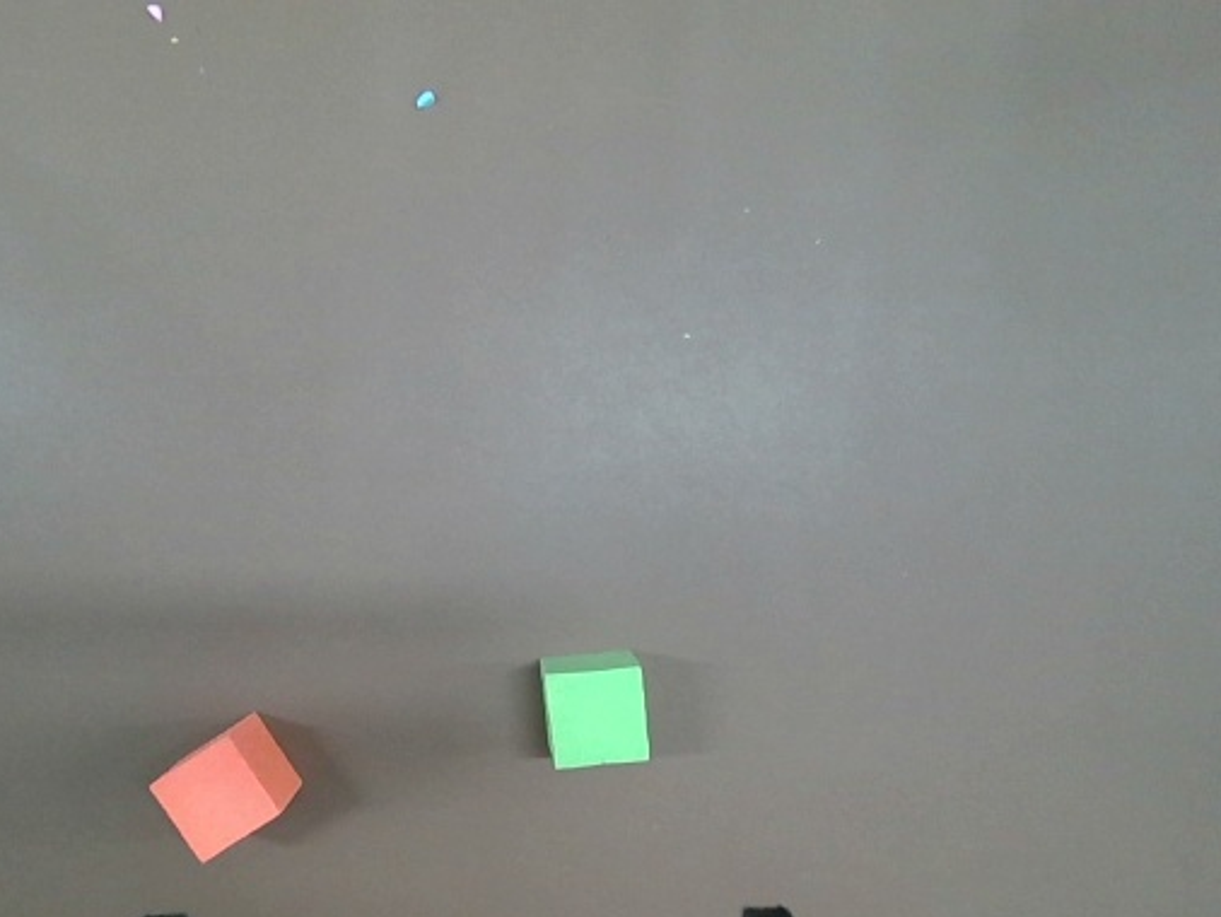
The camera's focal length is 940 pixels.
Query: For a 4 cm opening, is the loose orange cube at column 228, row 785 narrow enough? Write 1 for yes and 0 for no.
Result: 0
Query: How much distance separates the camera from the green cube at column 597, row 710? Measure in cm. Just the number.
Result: 56.5
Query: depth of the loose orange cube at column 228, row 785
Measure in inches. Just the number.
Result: 22.7
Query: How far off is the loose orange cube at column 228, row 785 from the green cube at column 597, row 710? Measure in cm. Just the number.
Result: 23.3
